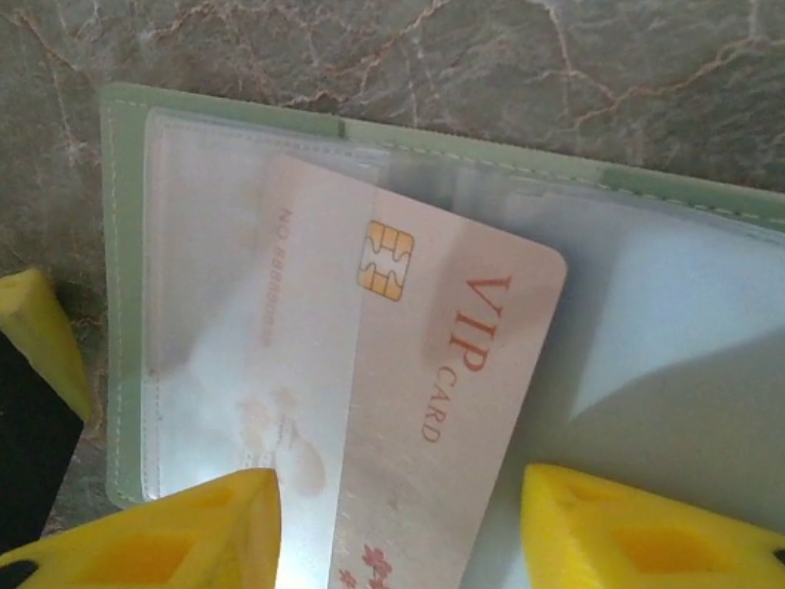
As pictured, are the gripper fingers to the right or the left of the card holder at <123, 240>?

right

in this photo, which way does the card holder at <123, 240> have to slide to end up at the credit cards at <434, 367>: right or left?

right

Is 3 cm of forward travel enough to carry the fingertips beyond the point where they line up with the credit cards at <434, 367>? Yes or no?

yes

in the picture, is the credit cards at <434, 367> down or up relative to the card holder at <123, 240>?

down

